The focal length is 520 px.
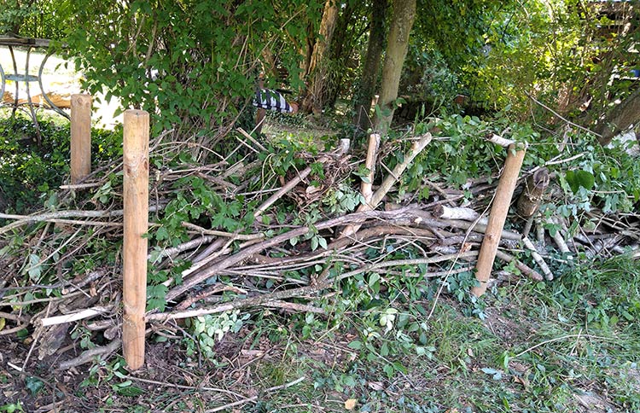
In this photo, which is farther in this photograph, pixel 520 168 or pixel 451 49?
pixel 451 49

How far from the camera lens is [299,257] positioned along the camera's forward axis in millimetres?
3486

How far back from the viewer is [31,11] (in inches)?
229

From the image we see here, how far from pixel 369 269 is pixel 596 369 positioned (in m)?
1.65

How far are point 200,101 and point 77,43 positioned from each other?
3.14 ft

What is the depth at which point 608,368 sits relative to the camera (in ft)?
11.5

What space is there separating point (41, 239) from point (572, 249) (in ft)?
13.3

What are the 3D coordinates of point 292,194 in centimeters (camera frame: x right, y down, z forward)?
(-18, -8, 342)

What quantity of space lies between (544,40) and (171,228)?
4889 mm

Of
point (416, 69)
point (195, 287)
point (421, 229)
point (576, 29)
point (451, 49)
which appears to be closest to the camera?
point (195, 287)

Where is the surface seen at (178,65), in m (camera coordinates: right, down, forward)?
(-1.13, -1.13, 4.17)

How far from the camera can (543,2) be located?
770 cm

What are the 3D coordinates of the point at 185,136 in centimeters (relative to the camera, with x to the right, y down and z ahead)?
(-110, -58, 426)

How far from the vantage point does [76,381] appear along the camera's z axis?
274cm

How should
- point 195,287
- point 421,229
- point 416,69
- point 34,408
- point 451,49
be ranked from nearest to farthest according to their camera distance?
point 34,408 < point 195,287 < point 421,229 < point 451,49 < point 416,69

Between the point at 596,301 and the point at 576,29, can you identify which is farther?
the point at 576,29

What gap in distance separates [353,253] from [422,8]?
4.39 meters

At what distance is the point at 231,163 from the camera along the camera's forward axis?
3.60 meters

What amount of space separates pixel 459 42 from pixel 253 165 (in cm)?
473

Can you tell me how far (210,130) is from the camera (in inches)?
168

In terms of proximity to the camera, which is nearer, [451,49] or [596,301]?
[596,301]

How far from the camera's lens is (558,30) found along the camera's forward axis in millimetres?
5723

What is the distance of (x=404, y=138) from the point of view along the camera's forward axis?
3.57 meters
